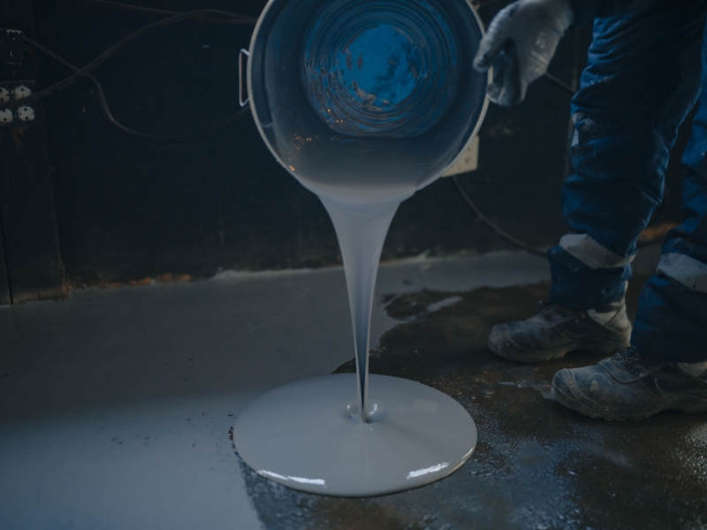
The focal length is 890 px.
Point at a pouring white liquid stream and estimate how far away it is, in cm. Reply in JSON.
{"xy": [361, 275], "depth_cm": 148.3}
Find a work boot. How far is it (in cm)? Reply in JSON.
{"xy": [563, 333], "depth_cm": 174.0}
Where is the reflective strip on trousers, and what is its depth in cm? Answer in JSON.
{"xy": [592, 252], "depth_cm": 166.3}
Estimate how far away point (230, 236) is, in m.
2.18
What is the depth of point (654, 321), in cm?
149.2
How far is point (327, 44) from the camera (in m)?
1.62
